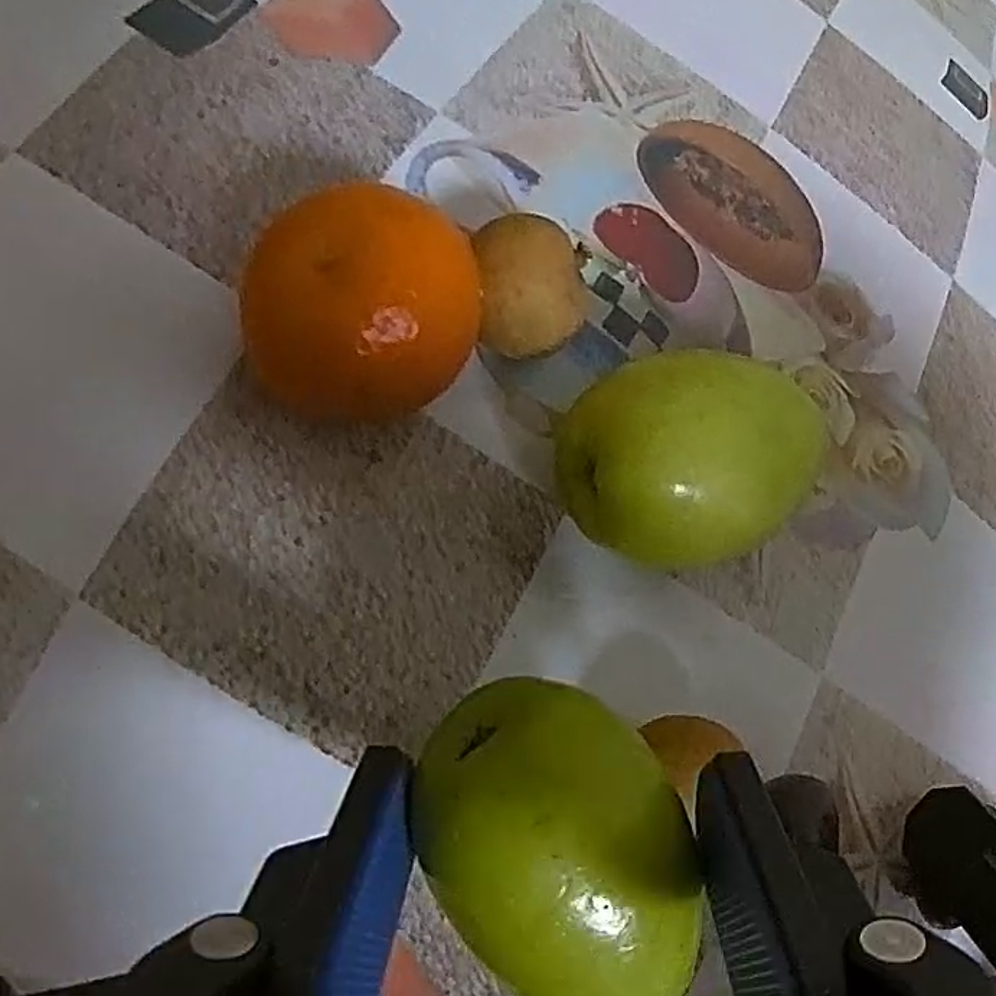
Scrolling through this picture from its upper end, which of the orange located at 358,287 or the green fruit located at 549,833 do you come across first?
The orange
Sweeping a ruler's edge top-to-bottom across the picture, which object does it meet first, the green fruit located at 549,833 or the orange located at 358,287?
The orange
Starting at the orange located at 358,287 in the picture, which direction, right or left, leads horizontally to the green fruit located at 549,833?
Right
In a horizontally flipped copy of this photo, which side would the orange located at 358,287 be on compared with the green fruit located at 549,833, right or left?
Right
